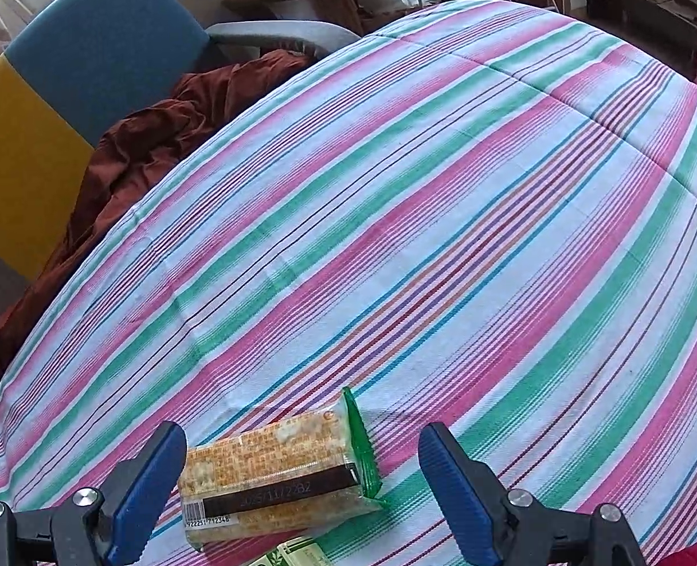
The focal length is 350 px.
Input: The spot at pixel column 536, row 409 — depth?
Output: It's about 0.133 meters away.
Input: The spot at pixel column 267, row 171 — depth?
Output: It's about 0.262 meters away.
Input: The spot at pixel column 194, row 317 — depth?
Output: It's about 0.214 meters away.
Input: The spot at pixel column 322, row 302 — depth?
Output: It's about 0.192 meters away.
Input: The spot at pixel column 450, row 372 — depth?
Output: It's about 0.154 meters away.
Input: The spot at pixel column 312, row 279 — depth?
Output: It's about 0.200 meters away.
